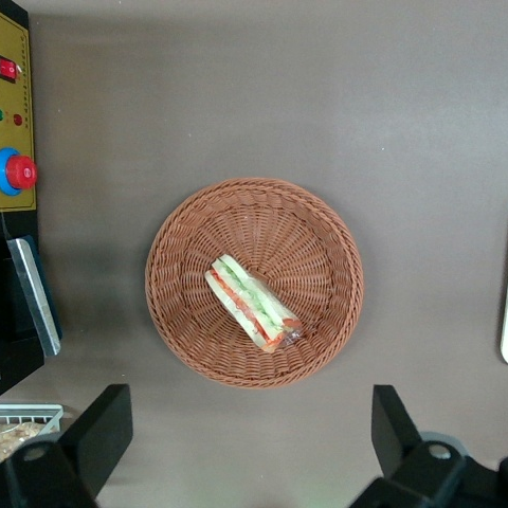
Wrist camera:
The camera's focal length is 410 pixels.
Operator: In image terms, is the basket at pixel (309, 249) left of the end effector? Answer yes or no.
Robot: No.
Operator: how much further forward from the jaw tips to the basket at pixel (309, 249)
Report lengths in cm. Digits only.
Robot: 42.5
